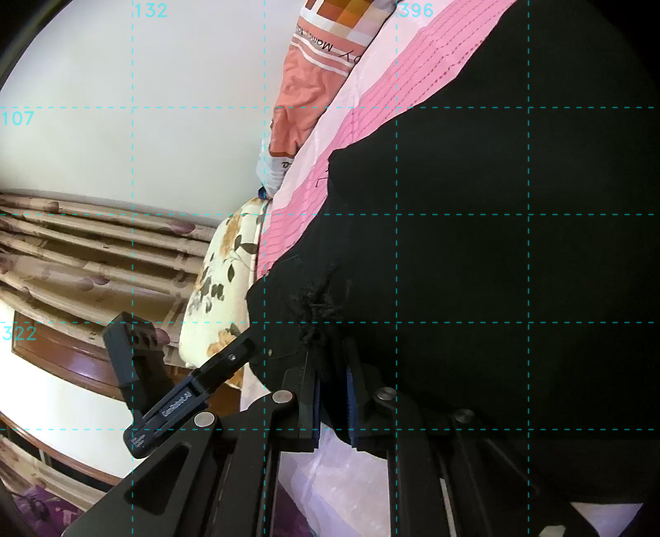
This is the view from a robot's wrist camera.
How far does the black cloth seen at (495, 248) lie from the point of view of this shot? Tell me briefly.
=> It's about 7.7 centimetres away.
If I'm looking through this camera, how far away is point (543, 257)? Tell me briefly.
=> That's 6.1 centimetres.
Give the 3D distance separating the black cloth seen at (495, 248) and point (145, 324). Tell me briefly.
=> I get 27.7 centimetres.
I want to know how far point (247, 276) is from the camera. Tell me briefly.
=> Depth: 72.1 centimetres.
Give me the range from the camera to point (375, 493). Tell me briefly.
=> Maybe 11.1 centimetres.
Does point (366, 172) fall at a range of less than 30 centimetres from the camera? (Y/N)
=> Y.
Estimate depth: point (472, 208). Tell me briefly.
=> Looks like 8.7 centimetres.
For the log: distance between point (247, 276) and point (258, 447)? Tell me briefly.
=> Straight line: 70.7 centimetres.
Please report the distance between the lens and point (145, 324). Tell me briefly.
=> Looks like 20.1 centimetres.
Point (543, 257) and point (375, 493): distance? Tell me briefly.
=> ~15.1 centimetres
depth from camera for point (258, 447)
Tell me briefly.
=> About 5.2 centimetres from the camera.
